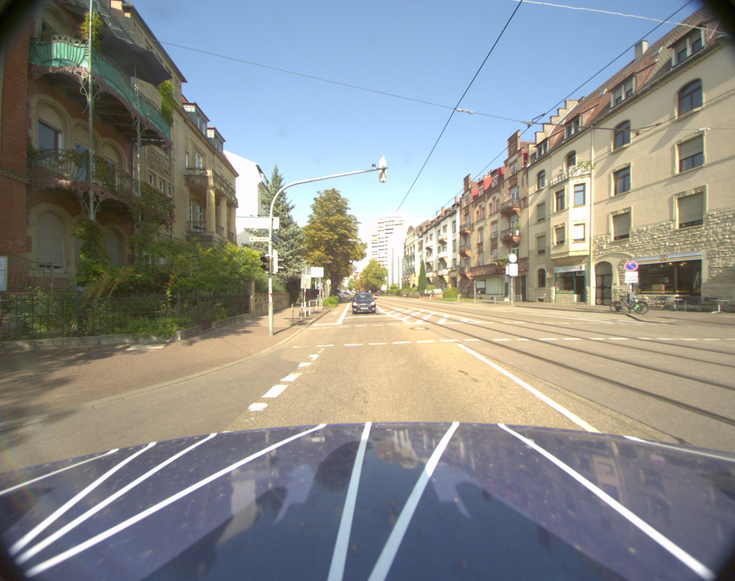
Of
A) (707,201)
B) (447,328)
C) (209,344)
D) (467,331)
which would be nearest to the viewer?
(209,344)

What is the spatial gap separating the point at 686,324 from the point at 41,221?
89.5ft

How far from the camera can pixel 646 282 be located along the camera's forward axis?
20.3 meters

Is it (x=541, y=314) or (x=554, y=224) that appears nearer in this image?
(x=541, y=314)

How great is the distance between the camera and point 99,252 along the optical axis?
9135mm

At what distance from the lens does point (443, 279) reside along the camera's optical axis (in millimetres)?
51930

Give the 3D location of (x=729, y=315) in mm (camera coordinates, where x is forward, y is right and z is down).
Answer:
(13547, 18941, 1167)

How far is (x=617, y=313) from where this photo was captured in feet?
53.0

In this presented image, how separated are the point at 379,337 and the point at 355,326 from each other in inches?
124

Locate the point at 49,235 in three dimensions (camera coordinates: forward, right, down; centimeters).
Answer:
(977, -1208, -219)

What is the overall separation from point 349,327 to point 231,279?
19.9ft

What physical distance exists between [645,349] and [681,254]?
1577cm

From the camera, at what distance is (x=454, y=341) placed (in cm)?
818

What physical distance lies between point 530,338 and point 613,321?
9559 millimetres

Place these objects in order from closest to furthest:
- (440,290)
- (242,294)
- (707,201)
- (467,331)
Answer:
(467,331) → (242,294) → (707,201) → (440,290)

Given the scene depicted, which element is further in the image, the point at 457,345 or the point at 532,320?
the point at 532,320

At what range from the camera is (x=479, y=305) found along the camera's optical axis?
28961 mm

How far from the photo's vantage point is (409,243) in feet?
250

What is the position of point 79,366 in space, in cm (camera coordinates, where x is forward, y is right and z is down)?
(564, -632, 160)

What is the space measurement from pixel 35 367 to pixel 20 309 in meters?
2.49

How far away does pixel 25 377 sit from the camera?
4970mm

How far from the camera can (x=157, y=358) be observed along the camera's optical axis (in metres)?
6.42

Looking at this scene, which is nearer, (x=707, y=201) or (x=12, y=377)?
(x=12, y=377)
